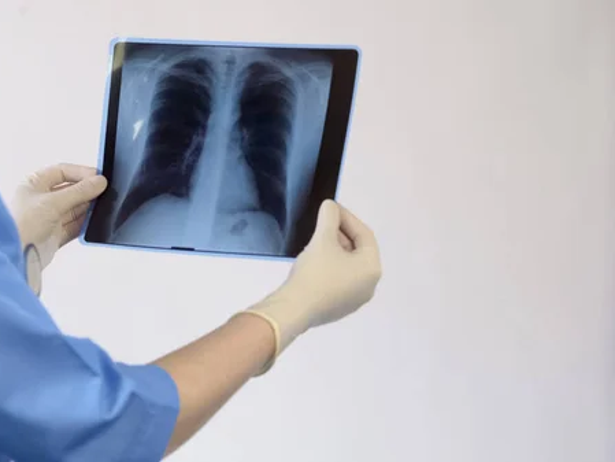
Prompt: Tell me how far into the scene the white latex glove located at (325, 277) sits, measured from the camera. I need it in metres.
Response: Maybe 1.298 metres.

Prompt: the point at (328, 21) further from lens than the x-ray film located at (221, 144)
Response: yes

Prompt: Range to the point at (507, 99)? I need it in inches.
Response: Looks like 69.2 inches.

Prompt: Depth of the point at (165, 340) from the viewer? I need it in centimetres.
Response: The depth is 184.2 centimetres.

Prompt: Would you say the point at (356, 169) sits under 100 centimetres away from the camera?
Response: no

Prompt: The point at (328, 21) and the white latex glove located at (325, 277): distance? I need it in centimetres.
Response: They're about 62.9 centimetres apart.

